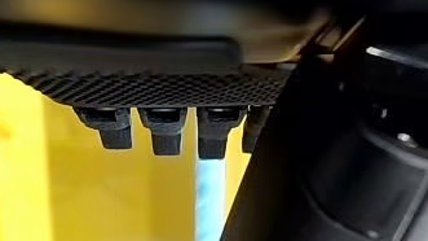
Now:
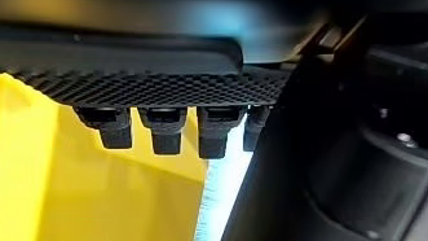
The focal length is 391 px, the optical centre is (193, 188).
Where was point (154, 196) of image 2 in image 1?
hidden
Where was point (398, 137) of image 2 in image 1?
on the gripper
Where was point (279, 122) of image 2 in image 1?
on the gripper
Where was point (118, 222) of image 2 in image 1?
hidden
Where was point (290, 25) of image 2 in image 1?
on the gripper
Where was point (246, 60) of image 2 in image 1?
on the gripper
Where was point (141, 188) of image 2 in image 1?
hidden
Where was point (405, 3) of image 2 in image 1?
on the gripper
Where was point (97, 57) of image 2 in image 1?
on the gripper
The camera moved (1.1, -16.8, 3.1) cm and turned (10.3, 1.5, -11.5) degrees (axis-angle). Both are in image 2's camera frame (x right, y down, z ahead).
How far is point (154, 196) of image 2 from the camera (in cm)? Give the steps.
Same point in image 1: hidden, so can't triangulate
Depth by eye: about 67.2 cm
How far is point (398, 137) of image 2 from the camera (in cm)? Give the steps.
Same point in image 1: it moves with the camera, so can't triangulate
Depth by eye: about 5.6 cm
